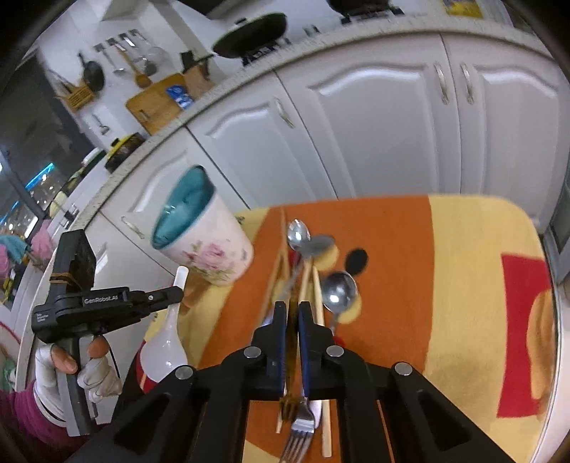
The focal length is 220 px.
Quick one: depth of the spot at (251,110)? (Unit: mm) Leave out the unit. 576
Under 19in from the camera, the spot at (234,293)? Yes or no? Yes
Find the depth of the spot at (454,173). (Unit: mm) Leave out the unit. 473
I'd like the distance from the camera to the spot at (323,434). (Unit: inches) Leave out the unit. 5.4
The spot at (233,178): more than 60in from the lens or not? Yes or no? No
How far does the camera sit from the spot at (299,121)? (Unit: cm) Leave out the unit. 56.2
